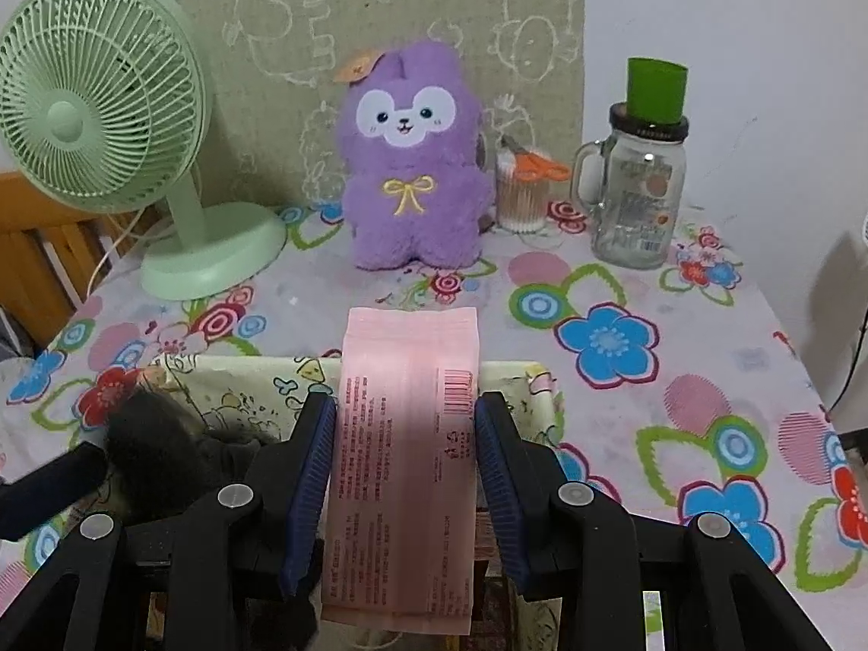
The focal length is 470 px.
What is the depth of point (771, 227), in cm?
49.4
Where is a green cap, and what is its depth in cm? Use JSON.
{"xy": [654, 81], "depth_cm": 30.5}
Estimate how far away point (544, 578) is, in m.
0.066
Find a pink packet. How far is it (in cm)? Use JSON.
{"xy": [400, 499], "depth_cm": 11.0}
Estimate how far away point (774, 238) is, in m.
0.501
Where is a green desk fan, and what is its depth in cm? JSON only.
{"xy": [101, 102], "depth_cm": 27.0}
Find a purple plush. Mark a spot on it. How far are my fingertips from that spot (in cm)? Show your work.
Where the fingertips would meet: pixel (407, 417), depth: about 12.9 cm
Purple plush: pixel (417, 194), depth: about 39.8 cm
Forward = object depth - fingertip depth = 39.8 - 12.9 = 26.9 cm
Right of the fingertips: about 1.1 cm
Down from the fingertips: about -11.8 cm
Total distance = sqrt(forward^2 + right^2 + down^2) = sqrt(26.9^2 + 1.1^2 + (-11.8)^2) = 29.4 cm
